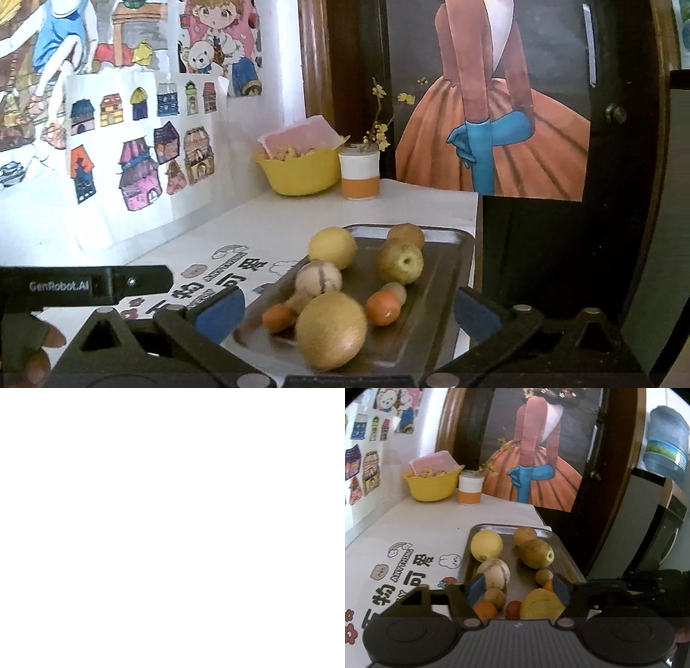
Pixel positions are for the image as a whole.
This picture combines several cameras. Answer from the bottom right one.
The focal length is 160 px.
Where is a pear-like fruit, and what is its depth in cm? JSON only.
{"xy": [535, 553], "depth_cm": 25.4}
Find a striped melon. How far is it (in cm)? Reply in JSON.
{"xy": [494, 573], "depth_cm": 20.5}
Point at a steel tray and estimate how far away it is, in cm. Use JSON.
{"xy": [563, 548], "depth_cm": 33.7}
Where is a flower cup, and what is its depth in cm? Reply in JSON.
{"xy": [470, 490], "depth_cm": 46.5}
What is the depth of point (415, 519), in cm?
34.6
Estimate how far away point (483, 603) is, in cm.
17.2
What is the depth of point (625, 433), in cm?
59.0
